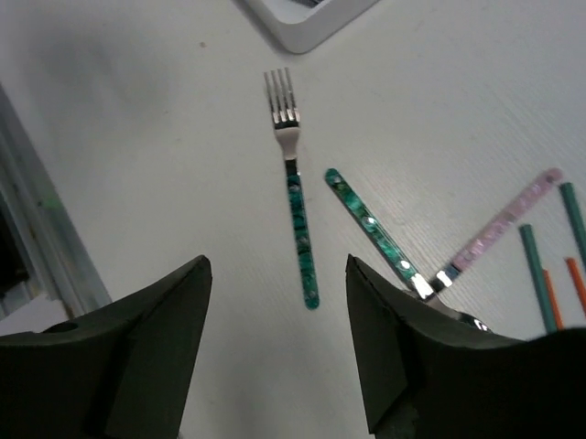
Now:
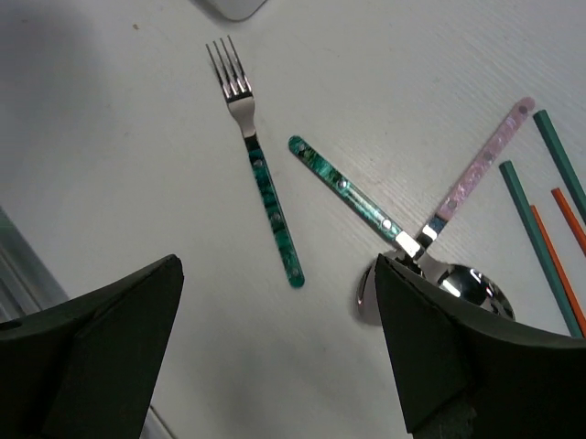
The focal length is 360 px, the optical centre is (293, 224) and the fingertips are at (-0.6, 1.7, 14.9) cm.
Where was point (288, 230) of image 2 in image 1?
[312, 254]
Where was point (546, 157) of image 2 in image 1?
[565, 227]
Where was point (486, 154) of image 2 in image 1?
[508, 214]
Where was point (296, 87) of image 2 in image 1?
[340, 123]
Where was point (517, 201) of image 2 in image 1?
[531, 264]
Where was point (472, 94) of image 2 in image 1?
[504, 156]
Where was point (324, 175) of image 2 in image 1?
[353, 209]
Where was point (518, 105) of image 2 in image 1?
[546, 174]
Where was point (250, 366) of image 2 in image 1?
[257, 372]
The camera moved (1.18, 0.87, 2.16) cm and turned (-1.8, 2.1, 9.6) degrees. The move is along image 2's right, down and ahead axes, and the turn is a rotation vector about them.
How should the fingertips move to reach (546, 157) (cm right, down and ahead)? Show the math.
Same point in image 1: (565, 227)
Lens distortion: small
With the camera's turn undone = (565, 227) rotated by (1.8, -2.1, -9.6) degrees = (541, 173)
Disparity in y = 173 - 157 = 16 px
Pixels from centre = 173 - 224 = -51 px
Depth = (focal length * move down - pixels from centre * move ahead) / disparity = (360 * 0.87 - (-51) * 2.16) / 16 = (313.2 - (-110.16)) / 16 = 423.36 / 16 = 26.5 cm
Right of the camera ~ 18.9 cm
Down from the camera ~ -5.0 cm
Offset = (right, down, depth) - fingertips = (18.9, -5.0, 26.5) - (-0.6, 1.7, 14.9) = (19.5, -6.7, 11.6) cm
Between the fingers? no
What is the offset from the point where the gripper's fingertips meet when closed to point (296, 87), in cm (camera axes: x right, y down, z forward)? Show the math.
Same point in image 1: (340, 123)
Lens distortion: small
With the camera's turn undone = (340, 123) rotated by (1.8, -2.1, -9.6) degrees = (309, 106)
Disparity in y = 106 - 87 = 19 px
Pixels from centre = 106 - 224 = -118 px
Depth = (focal length * move down - pixels from centre * move ahead) / disparity = (360 * 0.87 - (-118) * 2.16) / 19 = (313.2 - (-254.88)) / 19 = 568.08 / 19 = 29.9 cm
Right of the camera = (x - centre x) * depth / focal length = (296 - 293) * 29.9 / 360 = 0.2 cm
Down from the camera = (y - centre y) * depth / focal length = (87 - 224) * 29.9 / 360 = -11.4 cm
Offset = (right, down, depth) - fingertips = (0.2, -11.4, 29.9) - (-0.6, 1.7, 14.9) = (0.8, -13.1, 15.0) cm
Between the fingers? no
